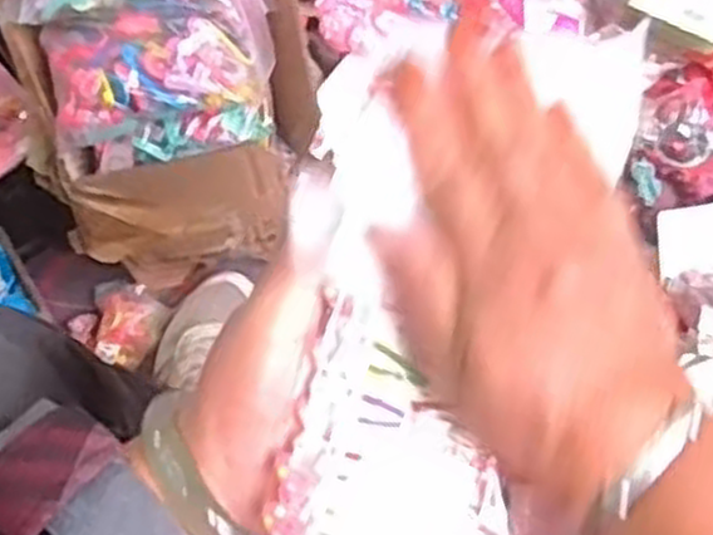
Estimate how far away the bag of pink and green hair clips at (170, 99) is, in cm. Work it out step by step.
Edges: (55, 116), (261, 74)
True size: about 13.9 cm
Apparent size = sqrt((261 - 55)^2 + (116 - 74)^2) = 210 px
Focal length: about 960 px
Distance = focal length * true size / apparent size = 960 * 13.9 / 210 = 63.5 cm
